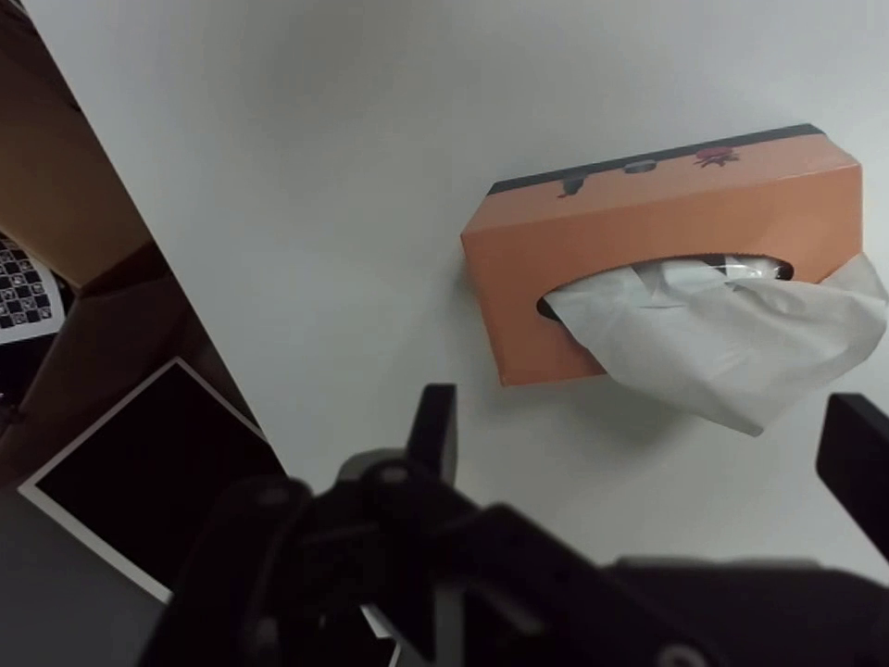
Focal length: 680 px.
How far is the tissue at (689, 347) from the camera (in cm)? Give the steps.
Real size ≈ 16.2 cm
Edge pixels: (588, 350), (877, 342)
Size in pixels = √((877 - 588)² + (350 - 342)²) = 289 px
Depth = focal length · real size / size in pixels = 680 · 16.2 / 289 = 38.1 cm
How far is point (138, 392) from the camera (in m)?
1.375
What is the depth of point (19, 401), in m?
1.090
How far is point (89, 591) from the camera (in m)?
1.288
